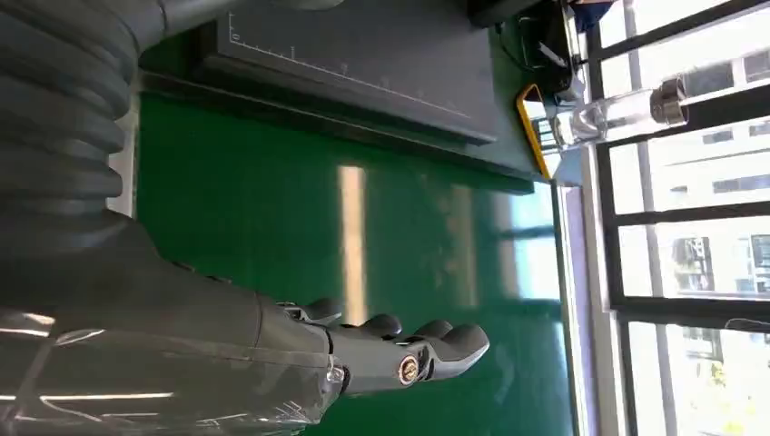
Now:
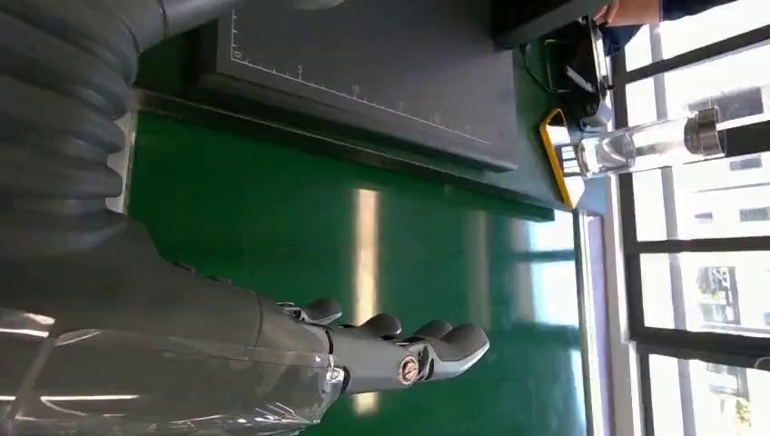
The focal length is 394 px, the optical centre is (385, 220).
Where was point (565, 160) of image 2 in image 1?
[542, 133]
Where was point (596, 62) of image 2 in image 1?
[568, 38]
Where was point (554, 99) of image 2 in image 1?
[529, 75]
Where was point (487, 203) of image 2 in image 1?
[469, 176]
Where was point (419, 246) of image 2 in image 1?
[407, 217]
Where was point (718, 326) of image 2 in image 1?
[694, 293]
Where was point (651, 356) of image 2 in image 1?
[630, 324]
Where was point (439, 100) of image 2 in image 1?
[422, 77]
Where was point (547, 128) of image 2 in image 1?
[524, 103]
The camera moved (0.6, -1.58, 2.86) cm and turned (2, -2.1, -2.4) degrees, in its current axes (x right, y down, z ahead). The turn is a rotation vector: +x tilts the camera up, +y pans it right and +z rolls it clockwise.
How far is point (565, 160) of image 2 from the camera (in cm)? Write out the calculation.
Match in image 1: (542, 133)
Lens distortion: small
Without the rotation = (542, 133) rotated by (-2, 2.1, 2.4) degrees = (561, 153)
Shift in y = 153 - 160 = -7 px, too small to triangulate
Depth ≈ 65.0 cm
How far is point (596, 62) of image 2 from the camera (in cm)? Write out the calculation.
Match in image 1: (568, 38)
Lens distortion: small
Without the rotation = (568, 38) rotated by (-2, 2.1, 2.4) degrees = (590, 59)
Shift in x = 590 - 596 = -6 px, too small to triangulate
Depth ≈ 62.9 cm
